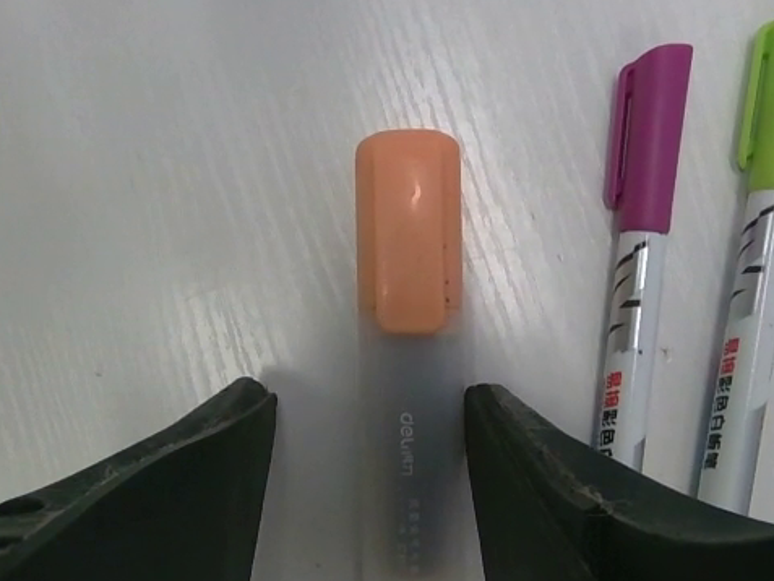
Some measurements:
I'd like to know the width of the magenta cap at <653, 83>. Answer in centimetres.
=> 1.4 cm
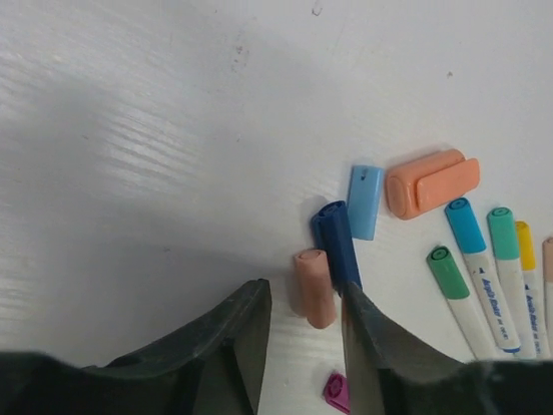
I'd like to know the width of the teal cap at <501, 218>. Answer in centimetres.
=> 1.3 cm
